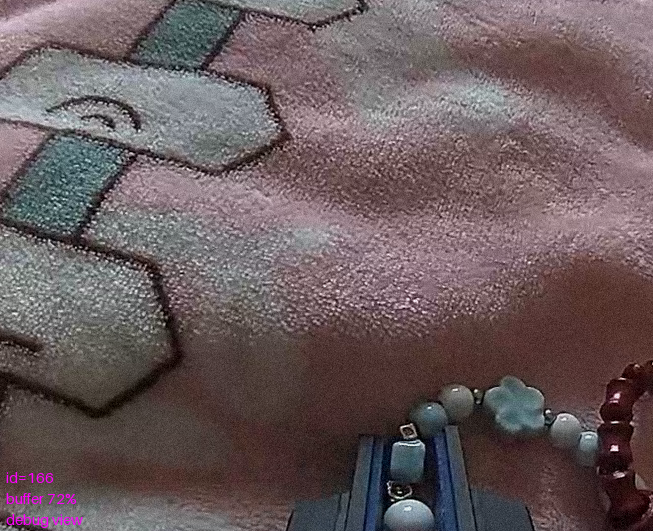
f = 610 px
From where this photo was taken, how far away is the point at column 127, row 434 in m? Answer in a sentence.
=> The distance from the camera to the point at column 127, row 434 is 0.107 metres.
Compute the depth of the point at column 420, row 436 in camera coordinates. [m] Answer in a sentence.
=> The depth of the point at column 420, row 436 is 0.118 metres.
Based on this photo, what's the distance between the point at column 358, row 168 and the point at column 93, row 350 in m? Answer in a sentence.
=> Going straight from the point at column 358, row 168 to the point at column 93, row 350 covers 0.074 metres.
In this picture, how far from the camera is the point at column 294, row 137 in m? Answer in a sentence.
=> From the look of it, the point at column 294, row 137 is 0.148 metres from the camera.
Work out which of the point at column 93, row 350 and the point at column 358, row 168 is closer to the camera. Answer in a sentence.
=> In the comparison between the point at column 93, row 350 and the point at column 358, row 168, the closer to the camera is the point at column 93, row 350.
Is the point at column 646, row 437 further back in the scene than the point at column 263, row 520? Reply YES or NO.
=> YES
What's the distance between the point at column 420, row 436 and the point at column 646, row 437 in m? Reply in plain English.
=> Straight-line distance, the point at column 420, row 436 to the point at column 646, row 437: 0.058 metres.
